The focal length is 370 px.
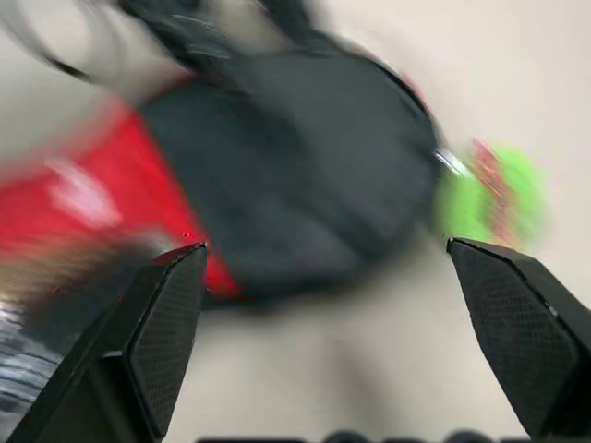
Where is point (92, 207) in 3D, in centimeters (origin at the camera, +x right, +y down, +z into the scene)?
(-9.5, -0.7, 17.3)

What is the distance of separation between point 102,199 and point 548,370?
0.594 ft

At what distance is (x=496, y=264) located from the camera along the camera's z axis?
0.080m

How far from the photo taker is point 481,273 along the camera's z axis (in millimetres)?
87

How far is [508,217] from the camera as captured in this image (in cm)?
20.6

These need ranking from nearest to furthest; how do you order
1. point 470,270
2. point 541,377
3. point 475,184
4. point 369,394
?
point 541,377, point 470,270, point 369,394, point 475,184

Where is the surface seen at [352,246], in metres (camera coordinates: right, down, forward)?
(0.031, 0.013, 0.180)

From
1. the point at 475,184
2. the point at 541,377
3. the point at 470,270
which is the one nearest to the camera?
the point at 541,377

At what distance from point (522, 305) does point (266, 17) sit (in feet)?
0.827

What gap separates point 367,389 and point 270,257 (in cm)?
7.2

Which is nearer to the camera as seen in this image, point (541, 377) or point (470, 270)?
point (541, 377)

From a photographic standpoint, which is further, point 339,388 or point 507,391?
point 339,388

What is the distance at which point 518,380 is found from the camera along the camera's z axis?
72 millimetres

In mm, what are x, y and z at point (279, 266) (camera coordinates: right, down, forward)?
(-5, 21, 173)

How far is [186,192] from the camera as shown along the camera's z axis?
18.6 centimetres

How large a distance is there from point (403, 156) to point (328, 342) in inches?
4.49

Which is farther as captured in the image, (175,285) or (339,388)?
(339,388)

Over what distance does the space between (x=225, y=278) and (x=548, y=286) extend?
5.07 inches

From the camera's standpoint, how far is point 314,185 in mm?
195

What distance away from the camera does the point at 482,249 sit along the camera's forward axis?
0.286 ft

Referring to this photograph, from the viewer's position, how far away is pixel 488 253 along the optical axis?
0.083 m

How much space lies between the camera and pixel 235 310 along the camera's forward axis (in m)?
0.171

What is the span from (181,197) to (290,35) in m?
0.146
